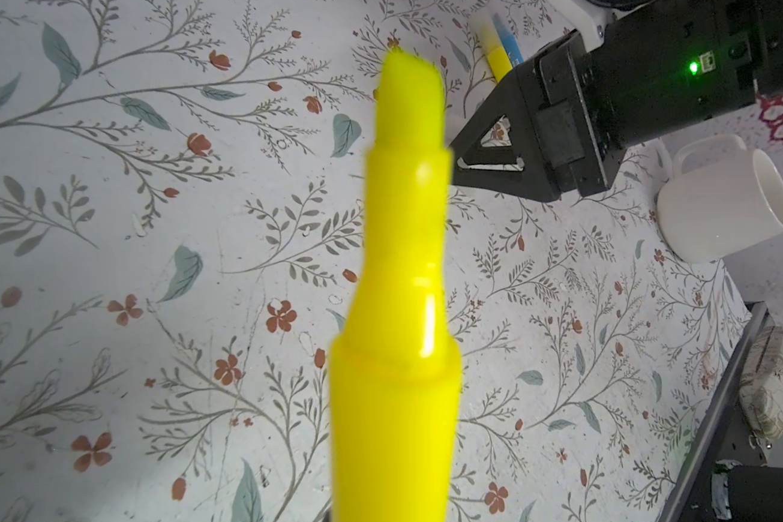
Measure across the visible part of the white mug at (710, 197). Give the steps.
Physical size ≈ 13.0 cm
Endpoints: (658, 219), (777, 171)
Size in pixels = √((777 − 658)² + (219 − 171)²) = 128 px
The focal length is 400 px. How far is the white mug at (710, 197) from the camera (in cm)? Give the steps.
Distance from the camera = focal length × physical size ÷ size in pixels = 400 × 13.0 ÷ 128 = 40.6 cm
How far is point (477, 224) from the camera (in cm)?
29.0
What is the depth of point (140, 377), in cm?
16.9
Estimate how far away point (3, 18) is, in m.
0.174
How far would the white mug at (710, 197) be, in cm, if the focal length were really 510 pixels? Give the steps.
Distance from the camera = focal length × physical size ÷ size in pixels = 510 × 13.0 ÷ 128 = 51.8 cm
